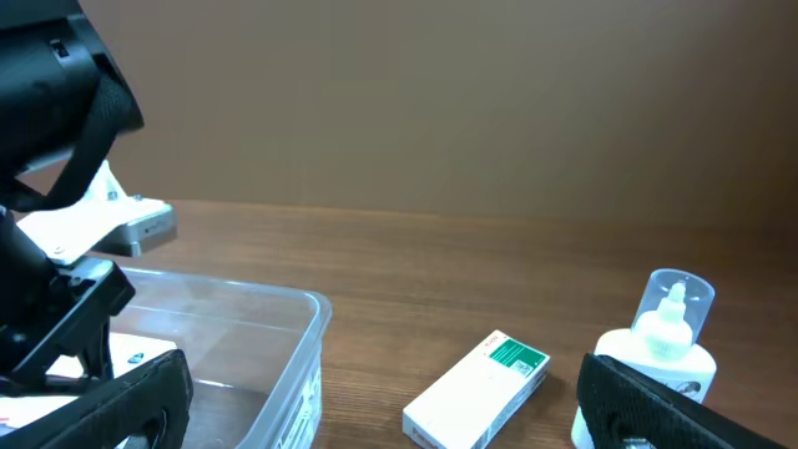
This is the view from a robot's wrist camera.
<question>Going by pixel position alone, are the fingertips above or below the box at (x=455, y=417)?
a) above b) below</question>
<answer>a</answer>
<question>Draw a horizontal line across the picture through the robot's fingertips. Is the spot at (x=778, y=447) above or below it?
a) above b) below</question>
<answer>b</answer>
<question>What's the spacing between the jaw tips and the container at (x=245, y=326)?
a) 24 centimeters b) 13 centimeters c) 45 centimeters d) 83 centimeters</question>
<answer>a</answer>
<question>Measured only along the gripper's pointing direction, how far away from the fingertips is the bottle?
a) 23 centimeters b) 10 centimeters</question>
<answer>b</answer>
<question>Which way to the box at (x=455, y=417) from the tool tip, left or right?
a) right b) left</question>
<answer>a</answer>
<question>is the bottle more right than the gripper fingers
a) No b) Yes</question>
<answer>b</answer>
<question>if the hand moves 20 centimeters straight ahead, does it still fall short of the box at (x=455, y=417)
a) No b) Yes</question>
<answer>a</answer>
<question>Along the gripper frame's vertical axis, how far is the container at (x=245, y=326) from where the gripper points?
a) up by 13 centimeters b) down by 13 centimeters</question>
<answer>b</answer>
